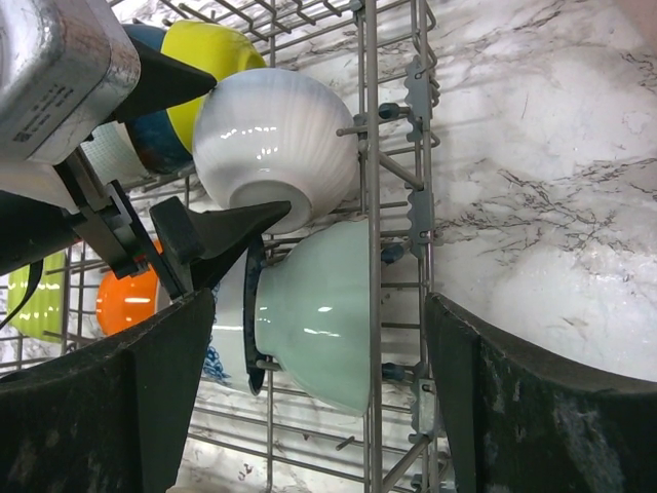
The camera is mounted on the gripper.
Tell me the width of the white ribbed bowl seen at 272,135 in the real world. Use cm. Probably around 10.8 cm.
the depth at the white ribbed bowl seen at 272,135? Use cm. 23.7 cm or so.
